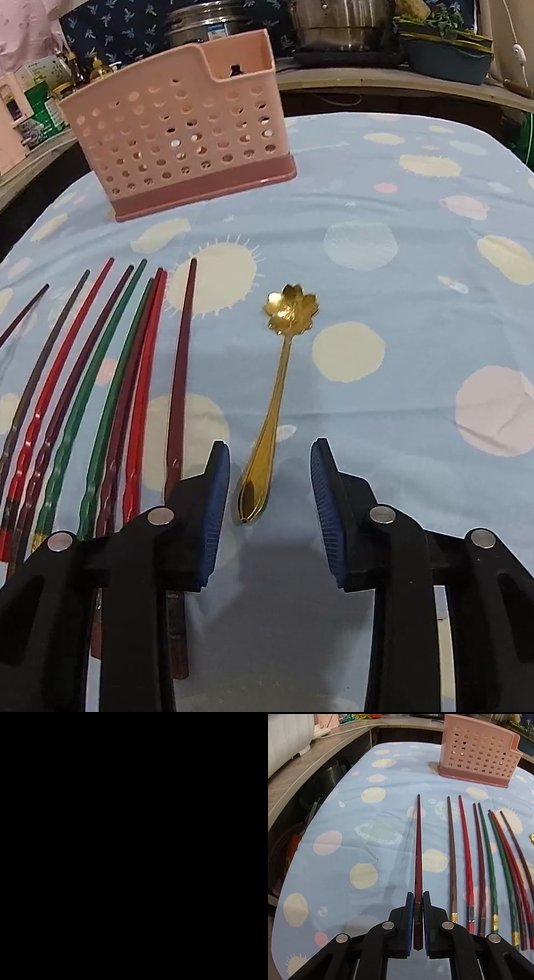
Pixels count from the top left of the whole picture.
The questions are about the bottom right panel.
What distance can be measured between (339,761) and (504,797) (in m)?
0.610

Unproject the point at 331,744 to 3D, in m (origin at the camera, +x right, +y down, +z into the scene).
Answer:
(-0.198, -0.278, 0.310)

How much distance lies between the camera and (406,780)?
0.951ft

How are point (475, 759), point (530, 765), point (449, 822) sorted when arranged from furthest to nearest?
point (530, 765), point (475, 759), point (449, 822)

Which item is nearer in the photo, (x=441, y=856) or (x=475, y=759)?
(x=441, y=856)

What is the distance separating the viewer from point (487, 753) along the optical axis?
232mm

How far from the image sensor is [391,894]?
6.53 inches

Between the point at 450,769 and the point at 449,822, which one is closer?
the point at 449,822

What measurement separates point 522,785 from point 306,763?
569 mm

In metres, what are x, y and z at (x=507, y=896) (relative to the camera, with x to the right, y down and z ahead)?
(0.137, 0.063, 0.155)

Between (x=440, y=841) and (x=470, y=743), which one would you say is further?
(x=470, y=743)

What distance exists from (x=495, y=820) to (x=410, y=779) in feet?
0.604

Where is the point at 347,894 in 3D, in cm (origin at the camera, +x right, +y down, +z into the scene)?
(-6.5, 5.5, 16.6)

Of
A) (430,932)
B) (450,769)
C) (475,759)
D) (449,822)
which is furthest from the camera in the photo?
(450,769)

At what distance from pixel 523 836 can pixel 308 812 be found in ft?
2.119

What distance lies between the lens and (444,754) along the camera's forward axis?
27.0cm

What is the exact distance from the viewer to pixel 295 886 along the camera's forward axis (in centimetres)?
17.1

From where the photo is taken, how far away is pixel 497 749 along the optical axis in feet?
0.713

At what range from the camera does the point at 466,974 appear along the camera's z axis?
1.39 inches

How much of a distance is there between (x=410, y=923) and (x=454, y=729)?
0.312m

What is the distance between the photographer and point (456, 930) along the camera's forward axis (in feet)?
0.205

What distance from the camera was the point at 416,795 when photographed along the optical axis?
26.1 centimetres

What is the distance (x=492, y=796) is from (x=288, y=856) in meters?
0.515
